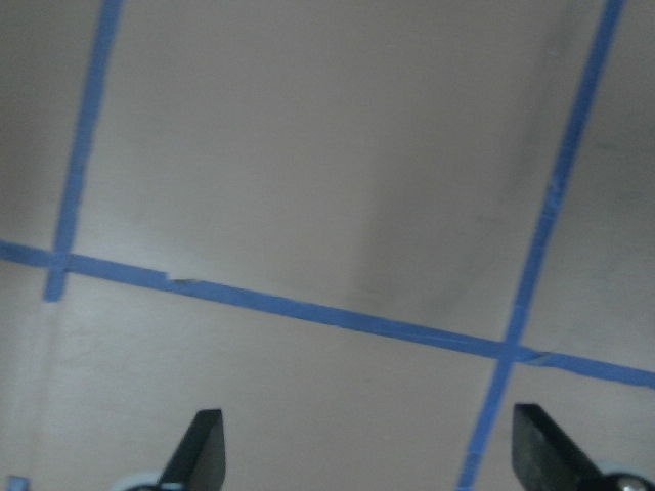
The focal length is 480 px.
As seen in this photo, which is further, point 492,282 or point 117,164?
point 492,282

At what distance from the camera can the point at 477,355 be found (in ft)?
0.87

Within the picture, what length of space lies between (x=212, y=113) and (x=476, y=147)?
136 millimetres

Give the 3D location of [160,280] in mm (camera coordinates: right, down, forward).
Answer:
(-88, 18, 248)

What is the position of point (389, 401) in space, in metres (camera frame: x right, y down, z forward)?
(0.033, 0.087, 0.266)

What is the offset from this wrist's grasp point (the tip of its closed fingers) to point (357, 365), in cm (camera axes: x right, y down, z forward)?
(0.4, 0.8, 10.1)

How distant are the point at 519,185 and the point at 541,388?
116 millimetres

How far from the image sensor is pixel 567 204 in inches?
10.03

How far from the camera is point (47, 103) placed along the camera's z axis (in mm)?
232

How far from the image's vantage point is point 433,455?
272 mm

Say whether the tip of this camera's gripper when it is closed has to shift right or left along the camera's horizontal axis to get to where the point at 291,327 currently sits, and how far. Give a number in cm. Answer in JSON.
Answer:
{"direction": "left", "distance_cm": 3.2}

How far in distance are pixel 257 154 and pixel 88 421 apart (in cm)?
17.1

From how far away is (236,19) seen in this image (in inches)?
9.11

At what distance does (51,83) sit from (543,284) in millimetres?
274

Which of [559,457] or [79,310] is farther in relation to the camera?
[79,310]

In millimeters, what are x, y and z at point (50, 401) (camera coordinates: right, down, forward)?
(-150, 84, 255)

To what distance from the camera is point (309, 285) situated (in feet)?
0.83

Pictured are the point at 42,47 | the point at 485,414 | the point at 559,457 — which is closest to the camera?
the point at 559,457

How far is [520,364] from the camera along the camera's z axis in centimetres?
26.7

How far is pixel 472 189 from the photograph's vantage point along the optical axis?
251 mm

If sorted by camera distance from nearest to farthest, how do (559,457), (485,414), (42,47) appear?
1. (559,457)
2. (42,47)
3. (485,414)

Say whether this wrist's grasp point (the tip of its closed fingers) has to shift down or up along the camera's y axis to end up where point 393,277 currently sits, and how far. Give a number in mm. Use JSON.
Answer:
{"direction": "up", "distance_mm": 40}

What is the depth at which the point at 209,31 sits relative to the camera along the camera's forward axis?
0.760ft

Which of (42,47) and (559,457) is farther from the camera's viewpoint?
(42,47)

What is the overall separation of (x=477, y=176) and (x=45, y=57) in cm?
22.3

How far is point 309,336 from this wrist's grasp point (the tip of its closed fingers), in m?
0.10

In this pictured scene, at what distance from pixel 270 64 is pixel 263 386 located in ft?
0.55
